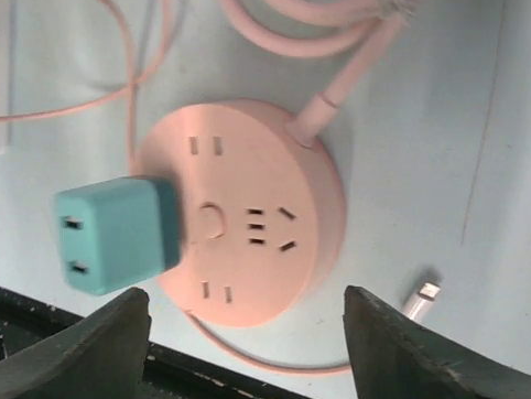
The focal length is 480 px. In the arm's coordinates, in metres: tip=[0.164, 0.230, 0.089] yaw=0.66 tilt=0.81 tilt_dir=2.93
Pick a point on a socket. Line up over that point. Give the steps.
Socket: pixel (258, 183)
Spot straight below the gripper: (310, 259)
Error right in the image ≈ -0.024 m
Error up in the image ≈ 0.028 m
Image right, in the arm's axes = (cos(yaw), sin(yaw)) = (cos(0.66), sin(0.66)) = (0.790, 0.613)
Image up, in the arm's axes = (-sin(yaw), cos(yaw)) = (-0.613, 0.790)
Move = error right × image right + error up × image up = -0.024 × (0.790, 0.613) + 0.028 × (-0.613, 0.790) = (-0.036, 0.007) m
New position = tip + move = (0.164, 0.230) + (-0.036, 0.007) = (0.128, 0.237) m
Length of the move = √((-0.036)² + 0.007²) = 0.037 m
Lined up to begin with (within 0.02 m)? 0.037 ≥ 0.02, so no
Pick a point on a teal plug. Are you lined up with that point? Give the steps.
Teal plug: pixel (118, 214)
Spot straight below the gripper: (310, 259)
Error right in the image ≈ -0.062 m
Error up in the image ≈ 0.018 m
Image right, in the arm's axes = (cos(yaw), sin(yaw)) = (cos(0.66), sin(0.66)) = (0.790, 0.613)
Image up, in the arm's axes = (-sin(yaw), cos(yaw)) = (-0.613, 0.790)
Move = error right × image right + error up × image up = -0.062 × (0.790, 0.613) + 0.018 × (-0.613, 0.790) = (-0.060, -0.024) m
New position = tip + move = (0.164, 0.230) + (-0.060, -0.024) = (0.104, 0.206) m
Length of the move = √((-0.060)² + (-0.024)²) = 0.065 m
Lined up (within 0.02 m)? 0.065 ≥ 0.02, so no
